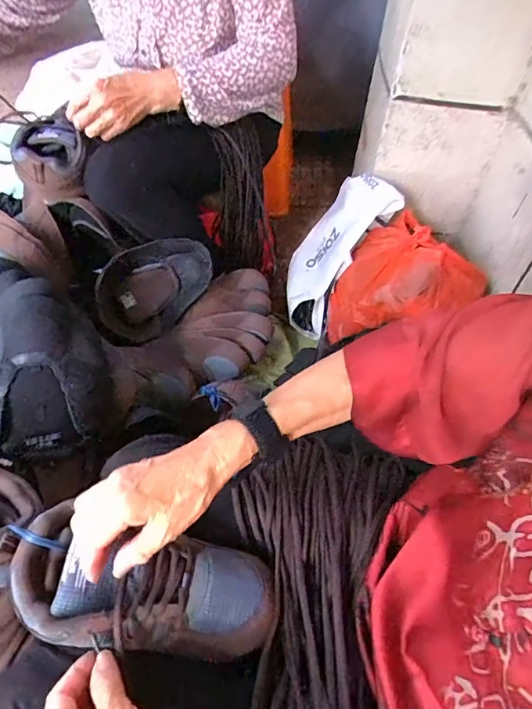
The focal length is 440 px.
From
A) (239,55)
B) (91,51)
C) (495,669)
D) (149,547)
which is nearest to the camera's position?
(495,669)

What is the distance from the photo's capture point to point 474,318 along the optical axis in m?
0.327

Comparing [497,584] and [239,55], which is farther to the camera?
[239,55]

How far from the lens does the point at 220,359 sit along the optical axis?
0.837 meters

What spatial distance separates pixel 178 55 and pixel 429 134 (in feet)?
1.631

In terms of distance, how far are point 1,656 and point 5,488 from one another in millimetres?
150

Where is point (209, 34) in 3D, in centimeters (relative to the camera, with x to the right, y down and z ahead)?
(-9.5, -53.5, 73.8)

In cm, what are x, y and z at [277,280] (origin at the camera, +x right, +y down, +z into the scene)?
(3.0, -19.3, 115.3)

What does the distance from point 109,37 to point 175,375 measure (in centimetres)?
63.1

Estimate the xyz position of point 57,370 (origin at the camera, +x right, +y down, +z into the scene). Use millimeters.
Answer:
(-270, 21, 570)

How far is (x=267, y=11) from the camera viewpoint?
67.5 centimetres

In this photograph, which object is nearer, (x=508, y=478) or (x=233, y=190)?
(x=508, y=478)

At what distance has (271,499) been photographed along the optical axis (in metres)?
0.426

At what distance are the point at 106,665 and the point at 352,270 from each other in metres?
0.782

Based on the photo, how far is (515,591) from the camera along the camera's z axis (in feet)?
0.843

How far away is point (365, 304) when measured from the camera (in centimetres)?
86.3

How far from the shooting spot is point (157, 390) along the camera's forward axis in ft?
2.423

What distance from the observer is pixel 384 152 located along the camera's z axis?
909mm

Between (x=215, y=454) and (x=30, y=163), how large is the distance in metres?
0.602

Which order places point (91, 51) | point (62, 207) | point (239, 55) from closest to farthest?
1. point (239, 55)
2. point (62, 207)
3. point (91, 51)

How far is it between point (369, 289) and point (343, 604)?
1.991 feet

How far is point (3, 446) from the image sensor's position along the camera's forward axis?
0.542m

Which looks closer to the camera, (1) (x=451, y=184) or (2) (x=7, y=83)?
(1) (x=451, y=184)
